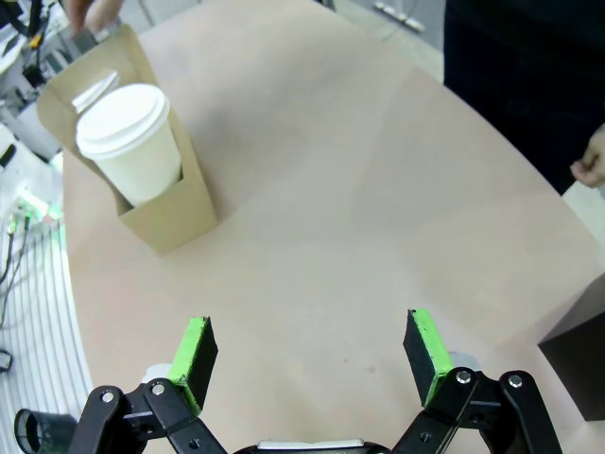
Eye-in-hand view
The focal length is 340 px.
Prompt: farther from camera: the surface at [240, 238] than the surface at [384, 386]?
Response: yep

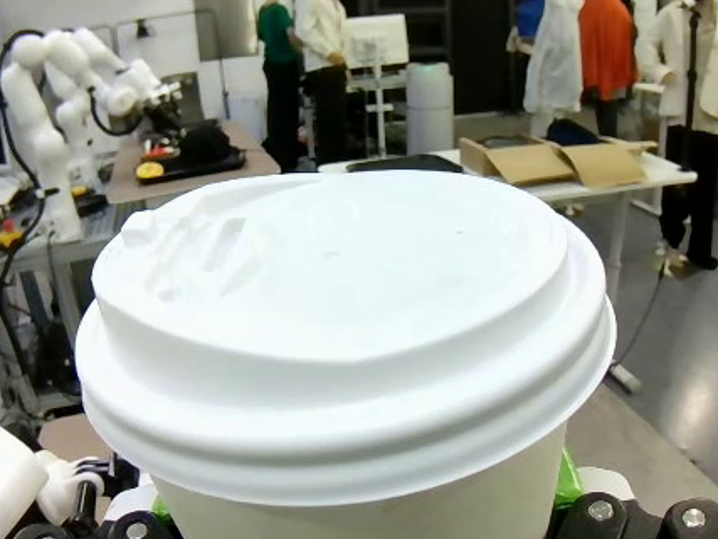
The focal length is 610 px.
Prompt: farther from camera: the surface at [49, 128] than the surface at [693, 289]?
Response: nope

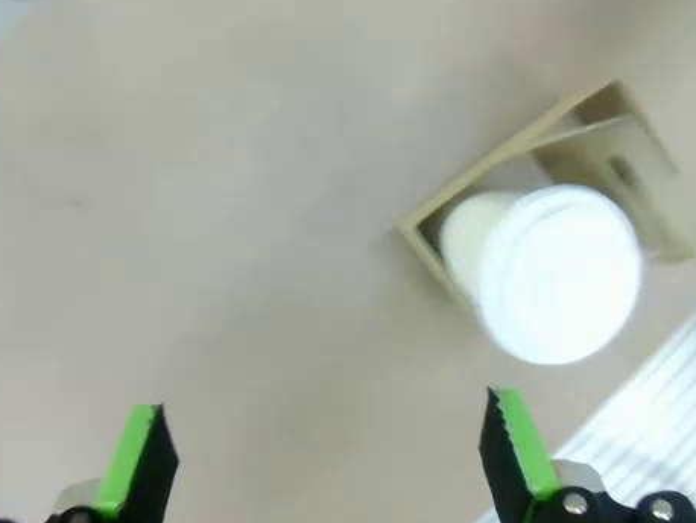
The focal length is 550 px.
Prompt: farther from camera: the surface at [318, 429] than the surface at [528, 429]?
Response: yep

